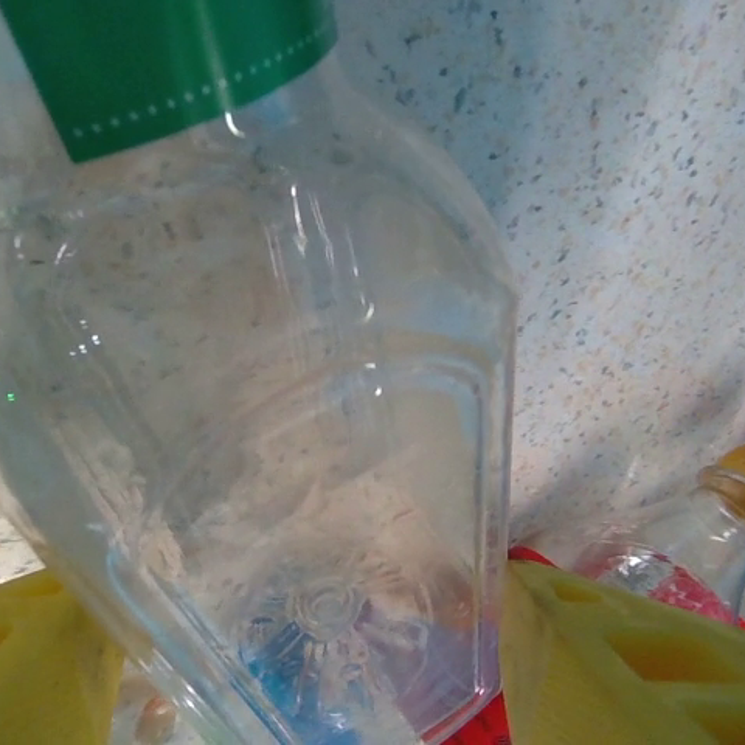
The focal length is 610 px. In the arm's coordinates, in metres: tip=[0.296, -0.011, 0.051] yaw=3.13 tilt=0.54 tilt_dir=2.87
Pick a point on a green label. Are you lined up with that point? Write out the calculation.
Green label: at (129, 73)
Spot straight below the gripper: (220, 461)
Gap right in the image ~ -0.006 m
Gap up in the image ~ 0.069 m
Image right, in the arm's axes = (cos(yaw), sin(yaw)) = (cos(3.13), sin(3.13)) = (-1.000, 0.012)
Image up, in the arm's axes = (-sin(yaw), cos(yaw)) = (-0.012, -1.000)
Move = gap right * image right + gap up * image up = -0.006 * (-1.000, 0.012) + 0.069 * (-0.012, -1.000) = (0.005, -0.069) m
Target = tip + move = (0.296, -0.011) + (0.005, -0.069) = (0.301, -0.080) m
Distance to move = sqrt(0.005**2 + (-0.069)**2) = 0.069 m
Lined up (within 0.02 m)? 0.069 >= 0.02, so no
